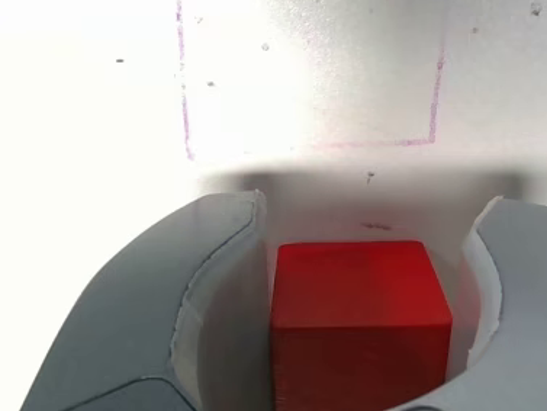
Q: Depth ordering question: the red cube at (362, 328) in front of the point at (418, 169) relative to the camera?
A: yes
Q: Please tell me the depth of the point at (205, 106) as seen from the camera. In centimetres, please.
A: Its depth is about 14.4 centimetres.
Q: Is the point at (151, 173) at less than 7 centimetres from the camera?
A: no
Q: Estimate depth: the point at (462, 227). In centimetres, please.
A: 15.4 centimetres.
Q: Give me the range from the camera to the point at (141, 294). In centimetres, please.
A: I'd estimate 9.0 centimetres.
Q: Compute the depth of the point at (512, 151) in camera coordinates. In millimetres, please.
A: Its depth is about 145 millimetres.
